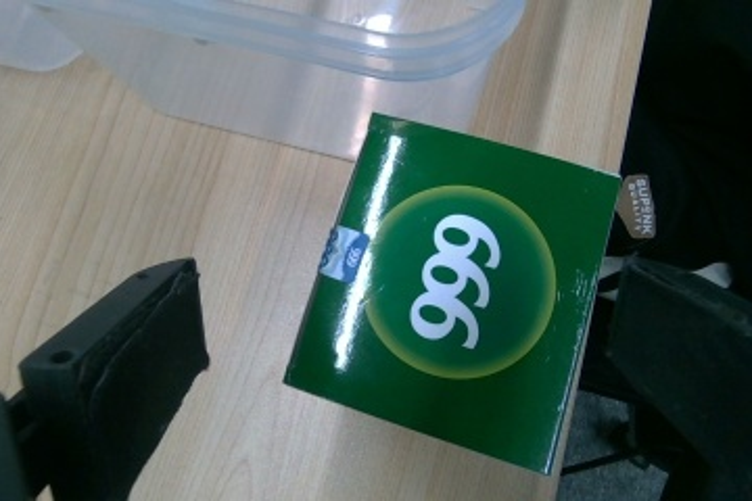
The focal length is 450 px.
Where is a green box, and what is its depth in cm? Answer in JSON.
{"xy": [441, 341], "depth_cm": 12.3}
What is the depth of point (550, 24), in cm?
22.0
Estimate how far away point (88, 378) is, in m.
0.060
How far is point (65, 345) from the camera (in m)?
0.062
